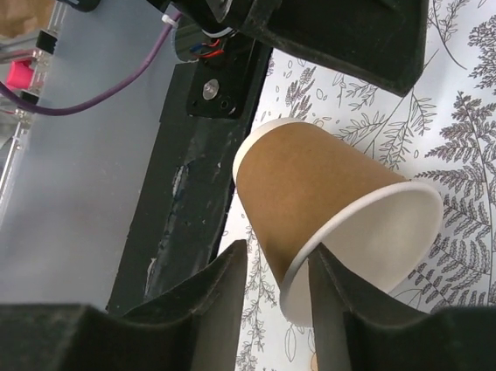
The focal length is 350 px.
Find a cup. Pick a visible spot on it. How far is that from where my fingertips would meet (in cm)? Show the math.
Where the fingertips would meet: at (277, 247), depth ≈ 14.9 cm
Cup: at (310, 190), depth ≈ 13.9 cm
Ahead = object depth - fingertip depth = 13.9 - 14.9 = -1.0 cm
Right of the fingertips ≈ 1.3 cm
Down from the fingertips ≈ -2.4 cm
Straight-line distance = sqrt(ahead^2 + right^2 + down^2) = sqrt((-1.0)^2 + 1.3^2 + (-2.4)^2) = 2.9 cm
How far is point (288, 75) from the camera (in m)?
0.268
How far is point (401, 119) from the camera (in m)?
0.209
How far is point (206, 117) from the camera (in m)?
0.315
